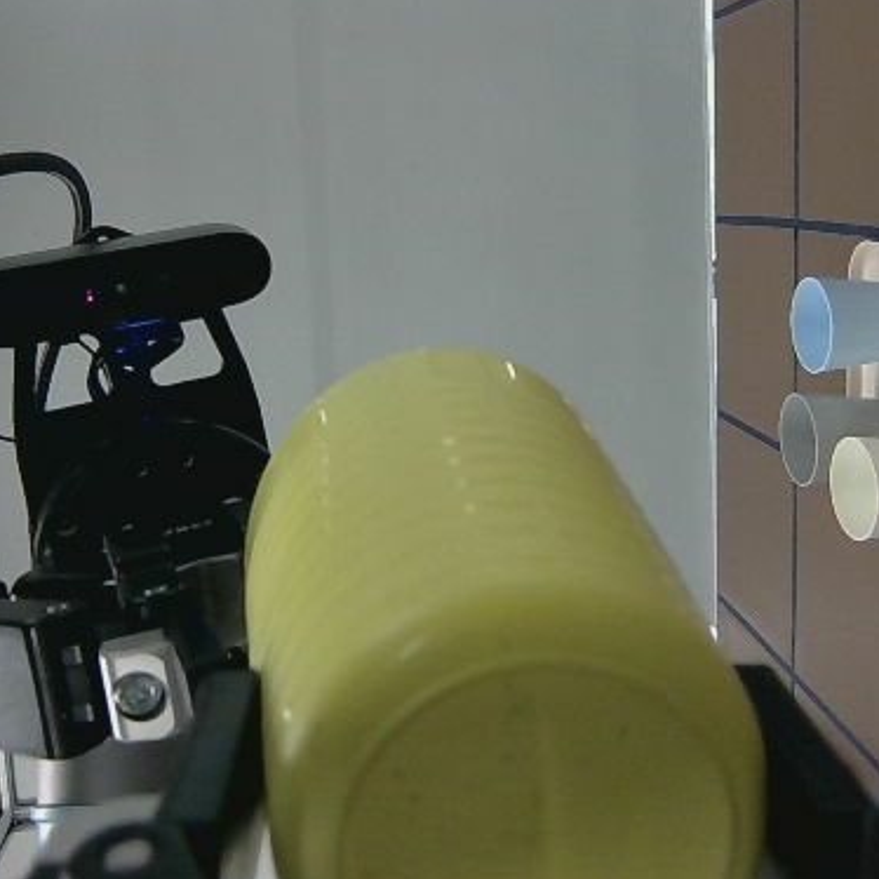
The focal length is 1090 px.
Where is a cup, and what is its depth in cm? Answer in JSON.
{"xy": [844, 320], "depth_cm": 83.6}
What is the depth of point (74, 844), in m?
0.116
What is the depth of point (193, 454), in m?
0.294
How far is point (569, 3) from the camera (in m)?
2.037
